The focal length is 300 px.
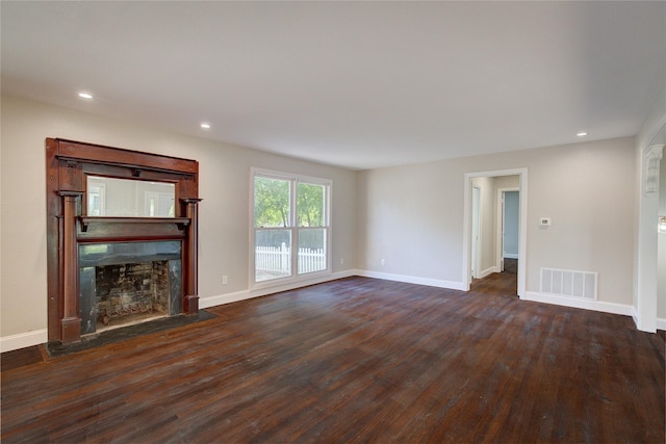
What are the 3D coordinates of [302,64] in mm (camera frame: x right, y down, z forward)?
(-238, -1217, 2357)

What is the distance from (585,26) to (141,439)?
366cm

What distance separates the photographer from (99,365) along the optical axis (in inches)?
107

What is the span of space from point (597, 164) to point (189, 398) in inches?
229

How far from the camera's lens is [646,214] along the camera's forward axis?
3.54m

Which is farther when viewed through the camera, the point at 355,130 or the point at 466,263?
the point at 466,263

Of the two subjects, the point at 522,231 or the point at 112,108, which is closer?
the point at 112,108

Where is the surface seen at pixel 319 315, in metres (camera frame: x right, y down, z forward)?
(-0.18, 1.29, 4.20)

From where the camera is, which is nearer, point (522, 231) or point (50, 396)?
point (50, 396)

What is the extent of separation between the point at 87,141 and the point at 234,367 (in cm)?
302

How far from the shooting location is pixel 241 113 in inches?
135

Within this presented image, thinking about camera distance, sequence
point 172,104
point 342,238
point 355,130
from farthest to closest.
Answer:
point 342,238, point 355,130, point 172,104

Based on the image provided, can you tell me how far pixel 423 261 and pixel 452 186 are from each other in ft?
5.24

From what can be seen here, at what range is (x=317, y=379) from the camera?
2.53 m

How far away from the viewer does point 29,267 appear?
3.11 m

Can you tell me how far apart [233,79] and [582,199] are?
508 centimetres

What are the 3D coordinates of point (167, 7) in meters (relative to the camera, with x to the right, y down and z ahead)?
(-0.95, -1.22, 1.73)

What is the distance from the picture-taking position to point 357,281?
21.5 ft

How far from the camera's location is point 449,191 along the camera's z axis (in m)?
5.85

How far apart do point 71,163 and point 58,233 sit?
76 cm

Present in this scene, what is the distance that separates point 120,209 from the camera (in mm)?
3674

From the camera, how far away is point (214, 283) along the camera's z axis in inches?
182

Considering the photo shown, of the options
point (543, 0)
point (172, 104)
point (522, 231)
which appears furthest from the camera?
point (522, 231)
